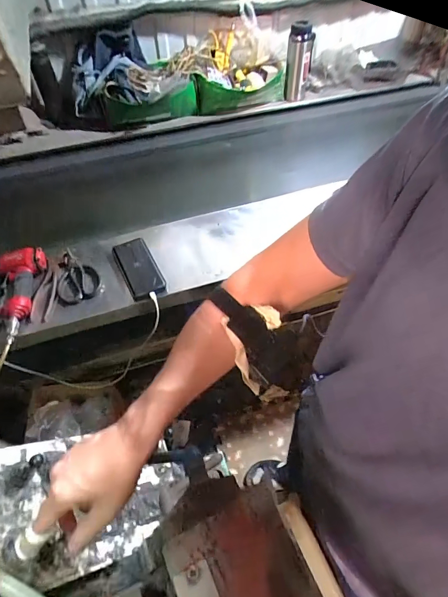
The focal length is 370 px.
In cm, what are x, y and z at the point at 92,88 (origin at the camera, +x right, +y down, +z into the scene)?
(-40.0, -63.8, 111.2)

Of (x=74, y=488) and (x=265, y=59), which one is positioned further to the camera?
(x=265, y=59)

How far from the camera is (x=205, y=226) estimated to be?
3.164 feet

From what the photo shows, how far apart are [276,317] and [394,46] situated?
134.8 centimetres

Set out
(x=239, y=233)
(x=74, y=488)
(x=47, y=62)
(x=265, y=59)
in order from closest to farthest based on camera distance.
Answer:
(x=74, y=488) < (x=239, y=233) < (x=47, y=62) < (x=265, y=59)

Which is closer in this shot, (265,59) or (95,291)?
(95,291)

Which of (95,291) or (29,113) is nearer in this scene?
(95,291)

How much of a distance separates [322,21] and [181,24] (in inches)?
17.48

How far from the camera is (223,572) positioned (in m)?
0.33

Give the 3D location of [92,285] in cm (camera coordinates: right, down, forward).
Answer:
(-30.9, -3.0, 85.9)

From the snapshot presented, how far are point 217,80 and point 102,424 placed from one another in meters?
1.22

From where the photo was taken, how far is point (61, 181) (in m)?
1.13

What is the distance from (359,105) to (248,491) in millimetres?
1175

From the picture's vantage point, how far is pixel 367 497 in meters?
0.34

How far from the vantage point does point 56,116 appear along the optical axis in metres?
1.24

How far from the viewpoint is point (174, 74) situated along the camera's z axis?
1.14 m

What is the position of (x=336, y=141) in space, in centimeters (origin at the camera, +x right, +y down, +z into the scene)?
(37.1, -51.7, 120.4)

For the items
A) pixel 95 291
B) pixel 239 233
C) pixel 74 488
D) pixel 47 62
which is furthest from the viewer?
pixel 47 62

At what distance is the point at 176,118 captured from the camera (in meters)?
1.20

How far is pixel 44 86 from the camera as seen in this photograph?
113.4 centimetres

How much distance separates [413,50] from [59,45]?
118.2cm

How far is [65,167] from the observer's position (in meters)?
1.12

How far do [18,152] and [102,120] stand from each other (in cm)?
30.8
